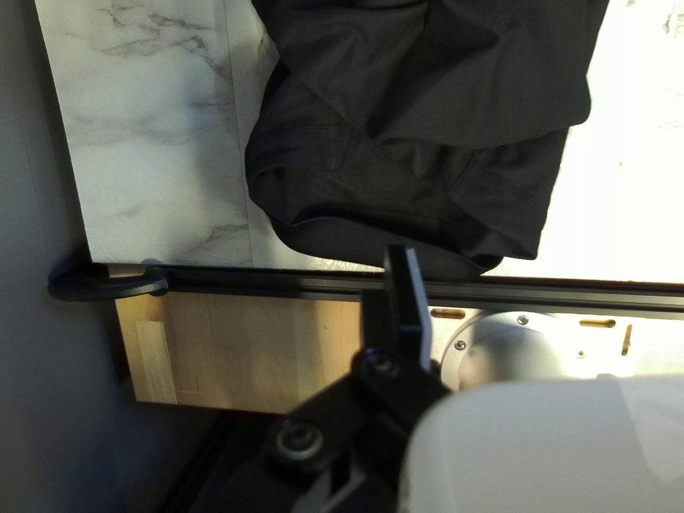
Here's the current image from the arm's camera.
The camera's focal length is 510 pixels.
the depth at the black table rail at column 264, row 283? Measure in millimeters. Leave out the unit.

447

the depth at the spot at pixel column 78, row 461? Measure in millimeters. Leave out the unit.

515

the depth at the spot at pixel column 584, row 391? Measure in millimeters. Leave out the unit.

75

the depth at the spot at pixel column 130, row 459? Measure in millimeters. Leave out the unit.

599

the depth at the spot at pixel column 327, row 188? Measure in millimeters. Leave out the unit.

391

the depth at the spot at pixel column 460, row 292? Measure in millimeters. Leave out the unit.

422

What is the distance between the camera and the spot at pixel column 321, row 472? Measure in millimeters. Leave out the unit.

90

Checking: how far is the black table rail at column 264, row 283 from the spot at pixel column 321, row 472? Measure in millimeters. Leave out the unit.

363

